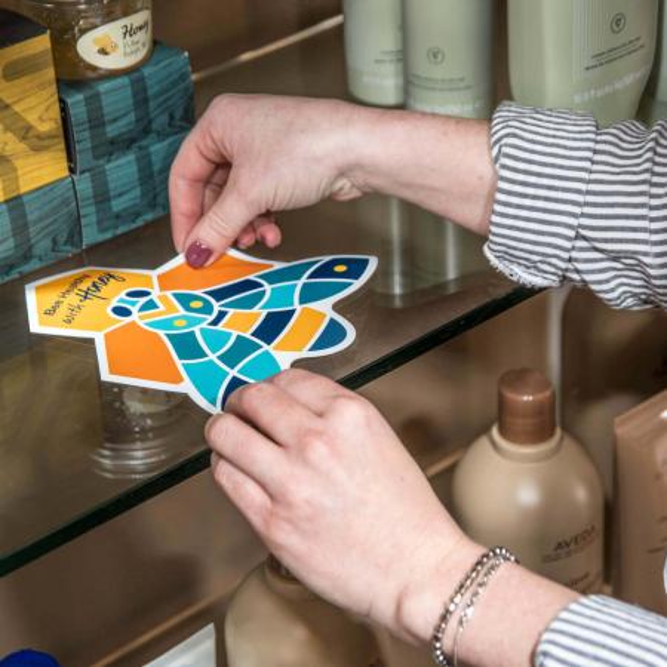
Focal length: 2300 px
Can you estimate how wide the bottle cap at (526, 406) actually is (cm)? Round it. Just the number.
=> 4
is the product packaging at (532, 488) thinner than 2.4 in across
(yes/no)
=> no
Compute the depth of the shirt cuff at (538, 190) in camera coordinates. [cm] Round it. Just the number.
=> 139
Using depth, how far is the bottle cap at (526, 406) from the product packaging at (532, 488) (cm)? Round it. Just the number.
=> 7
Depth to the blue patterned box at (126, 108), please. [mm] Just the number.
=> 1432
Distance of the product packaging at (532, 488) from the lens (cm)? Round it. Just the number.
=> 155
